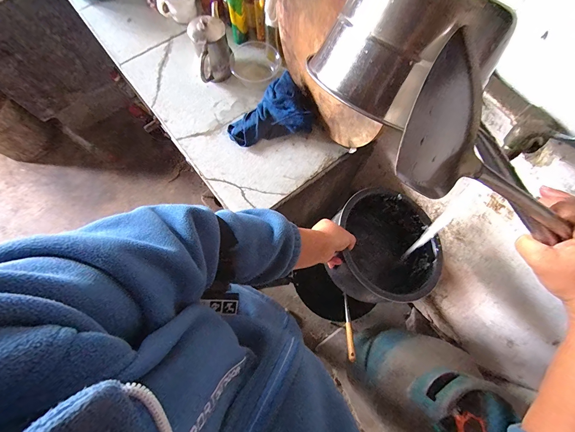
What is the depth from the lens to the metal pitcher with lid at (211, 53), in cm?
72.7
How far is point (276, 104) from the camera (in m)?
0.668
